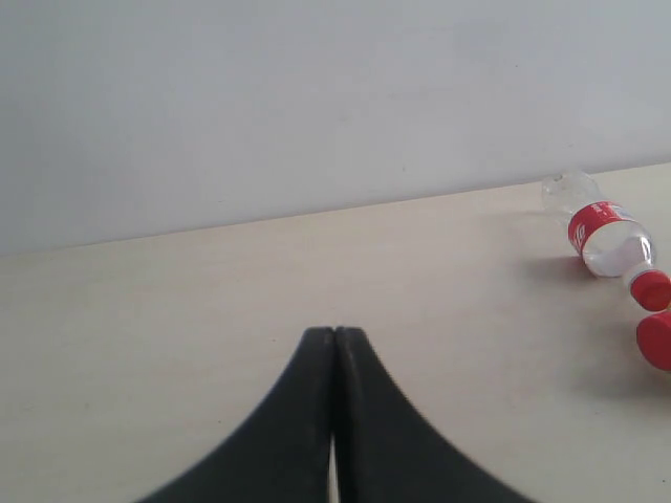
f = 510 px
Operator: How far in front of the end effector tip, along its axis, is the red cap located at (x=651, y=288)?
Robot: 257 mm along the approach axis.
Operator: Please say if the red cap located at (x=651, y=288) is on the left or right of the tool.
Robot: right
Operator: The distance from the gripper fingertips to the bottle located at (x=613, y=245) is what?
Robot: 441 mm.
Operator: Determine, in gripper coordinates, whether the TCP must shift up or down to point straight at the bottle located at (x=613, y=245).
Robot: To aim directly at the bottle located at (x=613, y=245), the end effector must shift, in its own frame, down.
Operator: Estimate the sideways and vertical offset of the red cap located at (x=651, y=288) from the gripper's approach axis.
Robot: Shift 242 mm to the right and 112 mm down.
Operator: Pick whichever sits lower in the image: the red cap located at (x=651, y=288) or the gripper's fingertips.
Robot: The gripper's fingertips are lower in the image.
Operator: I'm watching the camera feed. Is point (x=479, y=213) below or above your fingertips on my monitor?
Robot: In the photo, point (x=479, y=213) is above the fingertips.
